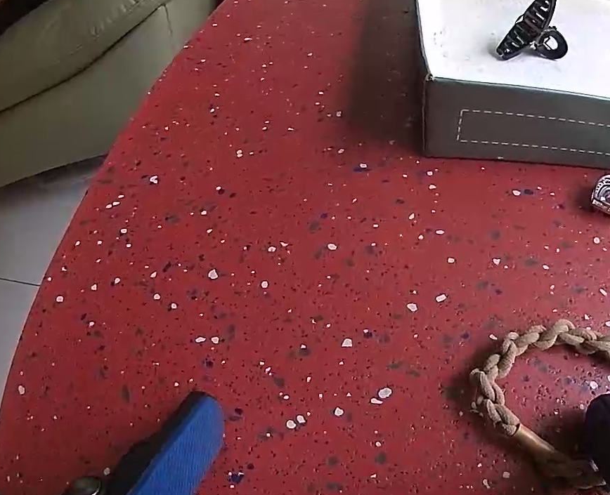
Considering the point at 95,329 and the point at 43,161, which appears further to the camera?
the point at 43,161

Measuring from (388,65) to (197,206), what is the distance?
11.8 cm

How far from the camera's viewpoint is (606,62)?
7.14 inches

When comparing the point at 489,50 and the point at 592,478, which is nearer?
the point at 592,478

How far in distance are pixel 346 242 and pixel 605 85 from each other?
0.520 ft

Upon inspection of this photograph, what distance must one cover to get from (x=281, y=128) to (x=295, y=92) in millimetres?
28

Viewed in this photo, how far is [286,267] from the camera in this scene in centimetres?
14.6

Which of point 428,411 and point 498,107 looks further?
point 498,107

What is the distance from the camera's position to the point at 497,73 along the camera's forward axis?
0.184m

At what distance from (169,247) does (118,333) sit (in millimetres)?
38

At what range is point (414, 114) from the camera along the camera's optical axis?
0.589ft

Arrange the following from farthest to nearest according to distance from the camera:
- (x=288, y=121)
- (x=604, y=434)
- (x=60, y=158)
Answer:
(x=60, y=158) > (x=288, y=121) > (x=604, y=434)

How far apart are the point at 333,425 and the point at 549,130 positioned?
12.5cm

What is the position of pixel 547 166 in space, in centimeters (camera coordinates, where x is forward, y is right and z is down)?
(15.0, 9.4, -3.3)

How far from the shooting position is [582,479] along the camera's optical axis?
3.32 inches

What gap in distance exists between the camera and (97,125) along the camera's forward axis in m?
0.868

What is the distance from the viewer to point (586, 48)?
191mm

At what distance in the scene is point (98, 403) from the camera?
0.132 m

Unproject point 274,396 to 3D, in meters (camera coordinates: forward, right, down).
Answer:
(0.122, -0.010, 0.043)

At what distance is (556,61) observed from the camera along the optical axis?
185mm

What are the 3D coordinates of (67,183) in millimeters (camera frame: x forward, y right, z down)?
(1108, -695, -186)

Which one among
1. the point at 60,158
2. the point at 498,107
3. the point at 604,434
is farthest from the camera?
the point at 60,158

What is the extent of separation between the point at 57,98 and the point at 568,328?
0.999 meters
